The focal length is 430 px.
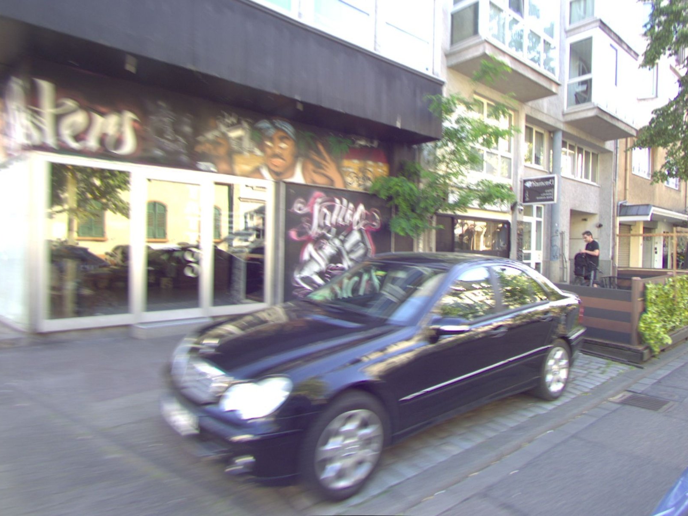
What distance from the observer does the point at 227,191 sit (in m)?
13.4

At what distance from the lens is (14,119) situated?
19.2ft

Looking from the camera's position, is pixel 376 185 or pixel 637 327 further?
pixel 376 185

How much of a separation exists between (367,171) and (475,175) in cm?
400

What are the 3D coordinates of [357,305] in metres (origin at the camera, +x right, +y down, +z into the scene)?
(0.14, 0.48, 4.50)

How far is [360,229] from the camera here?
338 inches

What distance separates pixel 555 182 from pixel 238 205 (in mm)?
10701

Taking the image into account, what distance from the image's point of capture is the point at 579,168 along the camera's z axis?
54.8 feet

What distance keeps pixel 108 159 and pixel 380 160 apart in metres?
5.17

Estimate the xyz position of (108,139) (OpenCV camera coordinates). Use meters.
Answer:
(-3.22, -1.57, 5.98)

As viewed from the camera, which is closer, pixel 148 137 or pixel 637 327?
pixel 637 327

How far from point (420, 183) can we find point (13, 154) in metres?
7.14

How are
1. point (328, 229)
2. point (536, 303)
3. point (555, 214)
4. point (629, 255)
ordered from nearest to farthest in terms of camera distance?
point (536, 303), point (328, 229), point (555, 214), point (629, 255)

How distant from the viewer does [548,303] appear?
162 inches

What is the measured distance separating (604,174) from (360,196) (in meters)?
14.1

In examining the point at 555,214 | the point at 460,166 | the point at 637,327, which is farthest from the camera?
the point at 555,214

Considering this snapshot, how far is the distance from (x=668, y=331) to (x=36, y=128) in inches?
369

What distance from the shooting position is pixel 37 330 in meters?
5.58

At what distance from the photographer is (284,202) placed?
24.7 ft

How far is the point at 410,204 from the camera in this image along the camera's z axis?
356 inches

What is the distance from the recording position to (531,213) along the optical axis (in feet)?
49.7

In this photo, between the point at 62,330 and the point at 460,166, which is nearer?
the point at 62,330

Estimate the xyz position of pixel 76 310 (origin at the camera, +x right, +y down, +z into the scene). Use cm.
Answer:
(-452, 85, 742)
